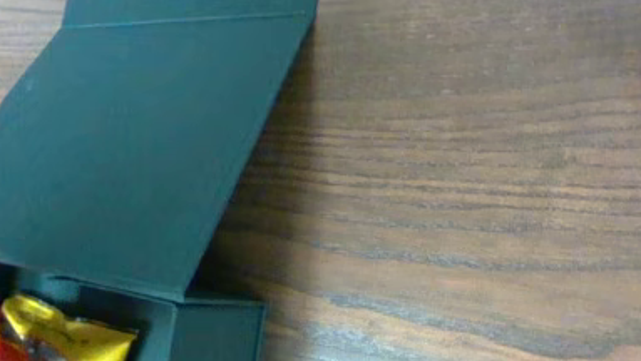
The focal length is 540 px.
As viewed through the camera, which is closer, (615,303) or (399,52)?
(615,303)

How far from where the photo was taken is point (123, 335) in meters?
0.299

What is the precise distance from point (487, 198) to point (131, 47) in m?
0.232

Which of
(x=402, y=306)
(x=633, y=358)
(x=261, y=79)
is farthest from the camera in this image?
(x=261, y=79)

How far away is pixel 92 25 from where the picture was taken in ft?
1.219

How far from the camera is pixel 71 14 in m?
0.386

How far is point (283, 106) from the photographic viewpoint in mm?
310

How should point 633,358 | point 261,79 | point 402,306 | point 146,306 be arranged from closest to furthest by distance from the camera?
point 633,358 < point 402,306 < point 261,79 < point 146,306

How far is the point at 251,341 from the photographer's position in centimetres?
27.6

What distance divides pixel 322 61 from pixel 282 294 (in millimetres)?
131

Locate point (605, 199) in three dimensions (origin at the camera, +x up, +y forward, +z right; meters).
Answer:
(-0.009, 0.243, 0.124)

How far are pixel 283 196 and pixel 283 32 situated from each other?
0.301 ft

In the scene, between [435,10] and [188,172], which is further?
[435,10]

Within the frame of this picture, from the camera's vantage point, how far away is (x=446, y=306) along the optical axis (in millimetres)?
257

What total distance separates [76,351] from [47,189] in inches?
3.64

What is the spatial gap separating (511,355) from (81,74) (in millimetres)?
292

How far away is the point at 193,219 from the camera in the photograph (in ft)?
0.776

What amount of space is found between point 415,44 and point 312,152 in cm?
7.8

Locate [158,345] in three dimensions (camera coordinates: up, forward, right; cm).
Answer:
(-9.6, 30.4, -9.4)

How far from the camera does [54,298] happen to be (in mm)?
338

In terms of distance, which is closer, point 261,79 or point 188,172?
point 188,172

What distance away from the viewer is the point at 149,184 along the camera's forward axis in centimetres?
25.7

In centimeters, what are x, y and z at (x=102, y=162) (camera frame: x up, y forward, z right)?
(0.9, 27.7, -11.3)
